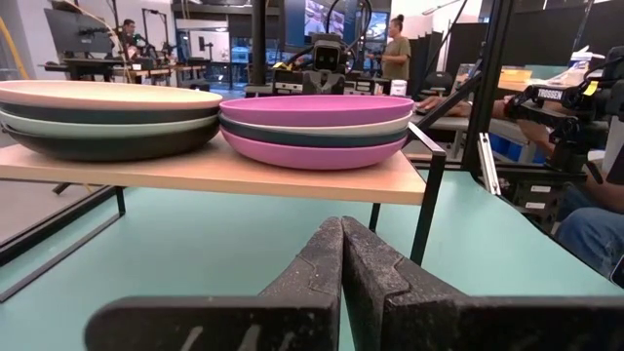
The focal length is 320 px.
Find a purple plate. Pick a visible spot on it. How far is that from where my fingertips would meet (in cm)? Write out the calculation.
Where the fingertips would meet: at (344, 233), depth ≈ 11.0 cm
Purple plate: at (302, 110), depth ≈ 24.0 cm
Forward = object depth - fingertip depth = 24.0 - 11.0 = 13.0 cm
Right of the fingertips ≈ -1.9 cm
Down from the fingertips ≈ -7.0 cm
Distance = sqrt(forward^2 + right^2 + down^2) = sqrt(13.0^2 + (-1.9)^2 + (-7.0)^2) = 14.9 cm
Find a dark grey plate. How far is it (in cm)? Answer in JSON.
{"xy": [44, 113], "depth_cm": 22.8}
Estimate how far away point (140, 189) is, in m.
0.592
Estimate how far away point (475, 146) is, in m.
0.717
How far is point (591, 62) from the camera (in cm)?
197.5
